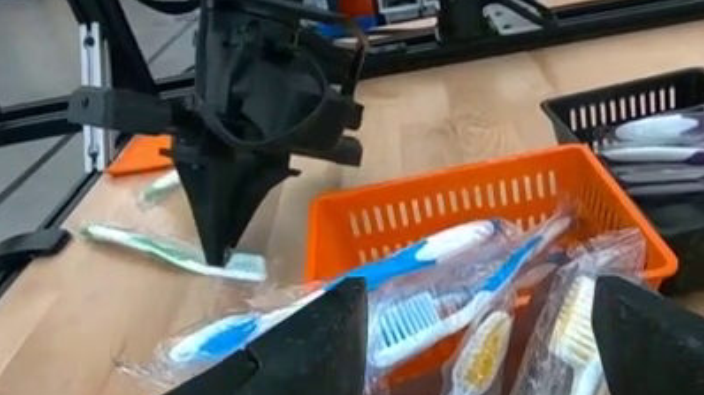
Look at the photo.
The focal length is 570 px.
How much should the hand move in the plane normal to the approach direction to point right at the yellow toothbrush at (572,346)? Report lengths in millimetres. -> Right by 34 millimetres / down by 46 millimetres.
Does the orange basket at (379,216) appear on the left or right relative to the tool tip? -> Left.
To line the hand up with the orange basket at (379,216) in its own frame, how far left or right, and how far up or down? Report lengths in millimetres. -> Left by 35 millimetres / down by 63 millimetres.
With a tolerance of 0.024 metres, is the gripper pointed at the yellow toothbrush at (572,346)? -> No.
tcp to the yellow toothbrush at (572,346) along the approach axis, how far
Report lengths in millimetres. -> 50 millimetres.
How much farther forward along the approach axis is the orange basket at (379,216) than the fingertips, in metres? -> 0.196 metres.
